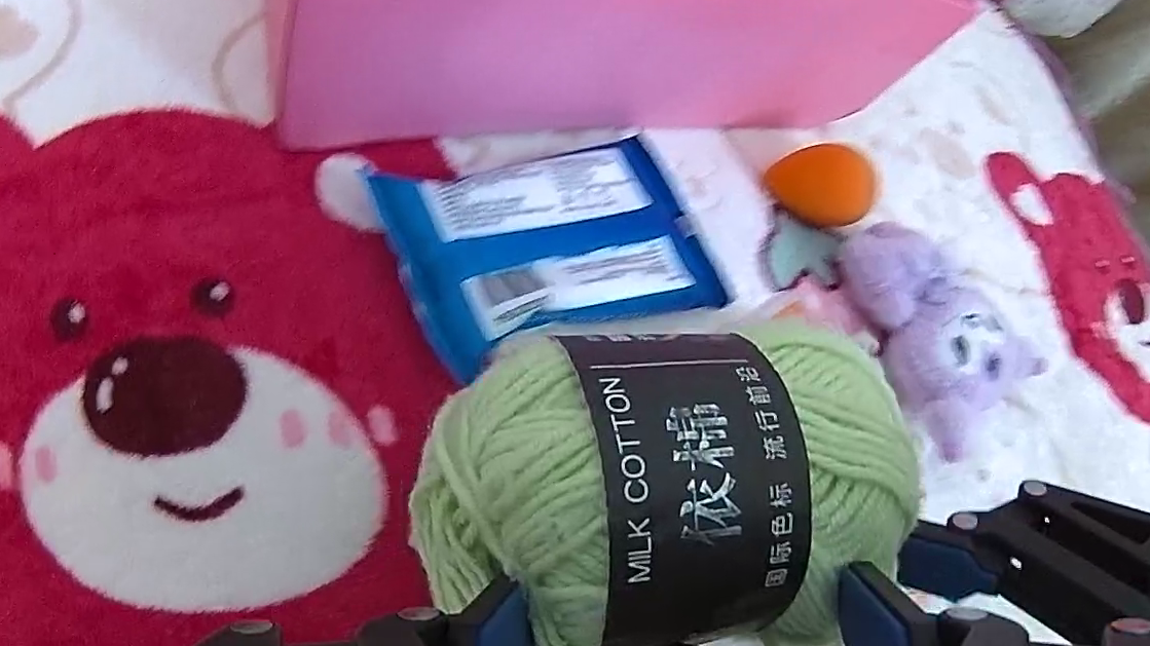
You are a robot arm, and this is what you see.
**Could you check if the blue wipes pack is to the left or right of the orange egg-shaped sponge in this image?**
left

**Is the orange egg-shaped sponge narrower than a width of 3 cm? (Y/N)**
N

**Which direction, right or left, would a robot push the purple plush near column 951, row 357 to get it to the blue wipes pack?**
left

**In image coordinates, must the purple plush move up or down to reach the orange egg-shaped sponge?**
up

